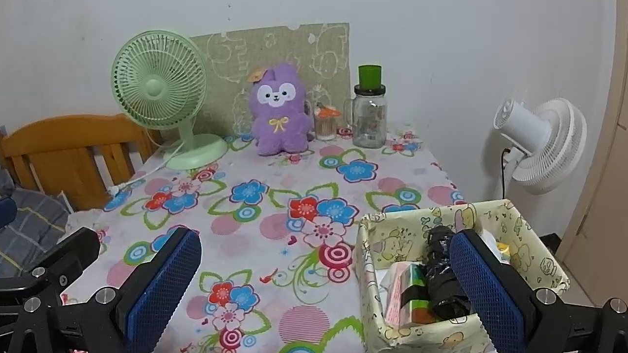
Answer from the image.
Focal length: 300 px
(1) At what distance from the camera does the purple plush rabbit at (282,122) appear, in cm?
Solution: 68.5 cm.
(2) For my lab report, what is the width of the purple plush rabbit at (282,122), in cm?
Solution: roughly 13.0 cm
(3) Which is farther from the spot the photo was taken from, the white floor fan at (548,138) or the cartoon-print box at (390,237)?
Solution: the white floor fan
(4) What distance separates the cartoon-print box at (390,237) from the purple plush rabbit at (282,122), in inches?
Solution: My estimate is 16.6 in.
